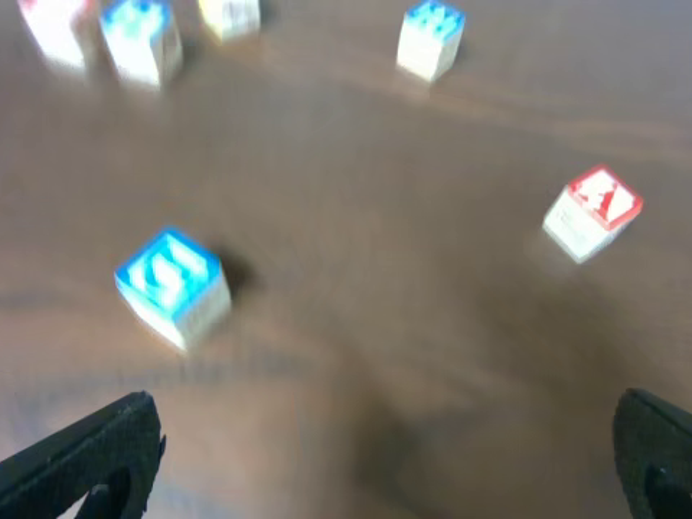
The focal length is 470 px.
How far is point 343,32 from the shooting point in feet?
1.065

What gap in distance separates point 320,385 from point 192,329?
0.189ft

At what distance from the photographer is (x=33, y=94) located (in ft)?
0.906

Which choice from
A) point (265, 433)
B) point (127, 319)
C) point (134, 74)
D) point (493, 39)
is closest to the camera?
point (265, 433)

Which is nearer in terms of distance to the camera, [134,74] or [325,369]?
[325,369]

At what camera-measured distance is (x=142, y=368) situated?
19.8 centimetres

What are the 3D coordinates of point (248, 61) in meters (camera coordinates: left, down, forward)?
(0.061, -0.126, 0.302)

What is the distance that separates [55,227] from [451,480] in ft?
0.696

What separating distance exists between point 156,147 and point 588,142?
0.256 m

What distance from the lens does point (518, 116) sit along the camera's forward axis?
29.1cm

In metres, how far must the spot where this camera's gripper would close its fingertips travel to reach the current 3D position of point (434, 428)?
0.105

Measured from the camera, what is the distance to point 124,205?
0.785 feet

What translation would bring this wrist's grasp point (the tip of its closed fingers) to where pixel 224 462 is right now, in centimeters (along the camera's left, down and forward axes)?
(5.3, 4.2, 8.6)

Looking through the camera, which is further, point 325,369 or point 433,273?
point 433,273

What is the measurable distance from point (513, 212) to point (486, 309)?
63 mm

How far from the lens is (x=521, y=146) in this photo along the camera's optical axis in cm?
27.7

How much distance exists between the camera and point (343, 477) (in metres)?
0.179

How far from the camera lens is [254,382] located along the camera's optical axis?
196 mm

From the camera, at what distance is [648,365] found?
207mm

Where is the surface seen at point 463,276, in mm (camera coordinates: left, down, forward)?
(-58, 8, 227)

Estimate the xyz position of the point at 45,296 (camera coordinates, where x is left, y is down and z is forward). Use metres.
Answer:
(0.130, 0.016, 0.212)

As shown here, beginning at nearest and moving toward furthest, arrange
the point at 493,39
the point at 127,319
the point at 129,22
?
the point at 127,319 → the point at 129,22 → the point at 493,39

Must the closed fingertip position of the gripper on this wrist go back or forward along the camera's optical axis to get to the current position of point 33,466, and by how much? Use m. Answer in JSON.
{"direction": "back", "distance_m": 0.024}

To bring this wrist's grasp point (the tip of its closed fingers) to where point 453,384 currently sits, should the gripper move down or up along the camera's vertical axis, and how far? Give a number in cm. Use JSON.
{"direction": "down", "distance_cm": 1.9}

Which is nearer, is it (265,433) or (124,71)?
(265,433)

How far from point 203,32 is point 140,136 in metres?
0.099

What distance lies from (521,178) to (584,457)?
151 mm
